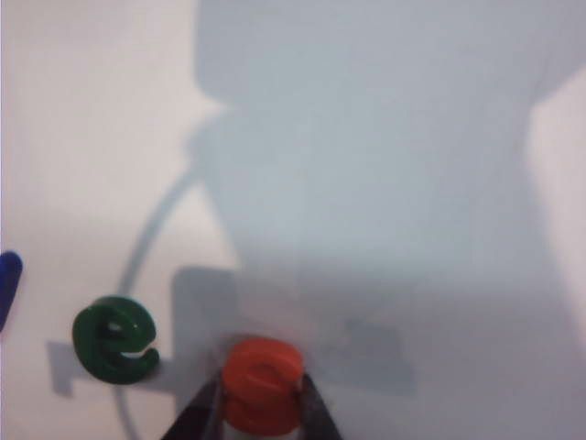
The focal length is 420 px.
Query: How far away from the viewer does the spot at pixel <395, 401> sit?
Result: 4.1 inches
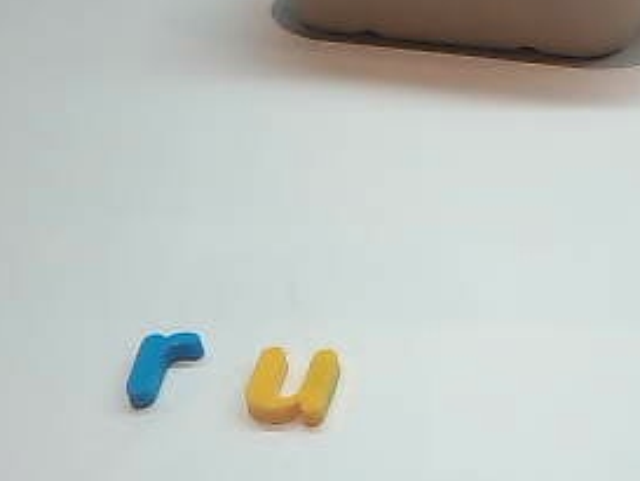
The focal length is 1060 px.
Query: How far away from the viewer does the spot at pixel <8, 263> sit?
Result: 14.2 inches
